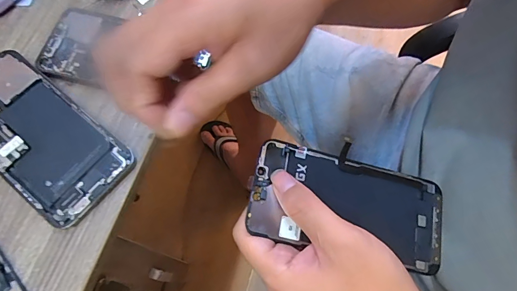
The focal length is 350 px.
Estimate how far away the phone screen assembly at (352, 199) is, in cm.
27.6
